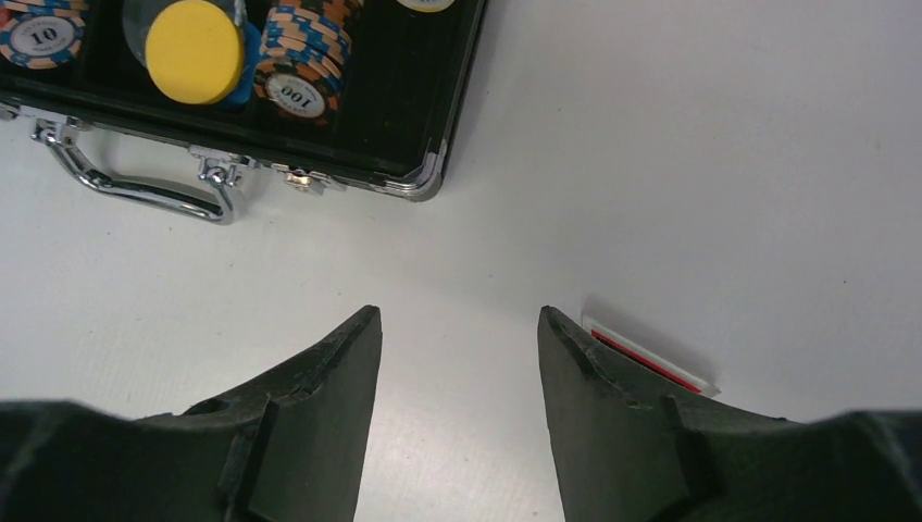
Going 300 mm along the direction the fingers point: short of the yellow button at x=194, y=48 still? no
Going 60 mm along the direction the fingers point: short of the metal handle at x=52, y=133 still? yes
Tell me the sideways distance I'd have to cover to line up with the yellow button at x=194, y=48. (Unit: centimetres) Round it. Should be 13 cm to the left.
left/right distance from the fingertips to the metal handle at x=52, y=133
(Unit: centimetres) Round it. It comes to 20 cm to the left.
